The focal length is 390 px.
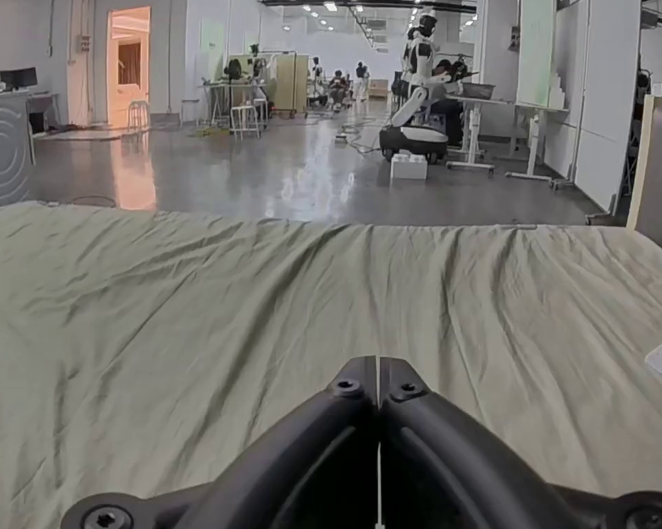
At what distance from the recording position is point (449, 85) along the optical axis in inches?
141.88

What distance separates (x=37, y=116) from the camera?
5481 millimetres

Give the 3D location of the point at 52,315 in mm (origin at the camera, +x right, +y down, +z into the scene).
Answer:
(-458, 103, 551)

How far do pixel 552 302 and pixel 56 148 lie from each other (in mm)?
6622

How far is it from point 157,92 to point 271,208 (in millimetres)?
5092

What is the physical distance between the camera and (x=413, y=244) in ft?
2.796

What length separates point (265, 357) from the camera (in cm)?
51.4

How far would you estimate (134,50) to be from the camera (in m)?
6.176

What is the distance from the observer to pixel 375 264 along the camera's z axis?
76.0 centimetres

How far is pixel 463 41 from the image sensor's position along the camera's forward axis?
19.169 feet

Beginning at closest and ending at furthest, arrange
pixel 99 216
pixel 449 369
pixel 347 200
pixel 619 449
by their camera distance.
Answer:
pixel 619 449 < pixel 449 369 < pixel 99 216 < pixel 347 200

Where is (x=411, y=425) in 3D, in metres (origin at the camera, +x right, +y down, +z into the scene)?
(0.017, 0.037, 0.084)

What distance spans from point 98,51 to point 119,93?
95.4cm

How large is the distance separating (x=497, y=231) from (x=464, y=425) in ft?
3.023

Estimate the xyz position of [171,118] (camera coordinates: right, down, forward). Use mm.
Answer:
(-2926, -2478, 6344)

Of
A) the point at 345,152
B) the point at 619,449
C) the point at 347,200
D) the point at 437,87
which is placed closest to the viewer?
the point at 619,449

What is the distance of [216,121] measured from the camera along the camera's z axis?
619.9 cm

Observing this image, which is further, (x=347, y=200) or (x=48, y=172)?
(x=48, y=172)

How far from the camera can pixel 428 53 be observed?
3.387 meters

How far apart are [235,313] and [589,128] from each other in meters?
3.176

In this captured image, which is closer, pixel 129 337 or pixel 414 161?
pixel 129 337

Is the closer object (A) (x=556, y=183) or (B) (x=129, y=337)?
(B) (x=129, y=337)

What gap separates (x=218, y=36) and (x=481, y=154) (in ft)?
18.520
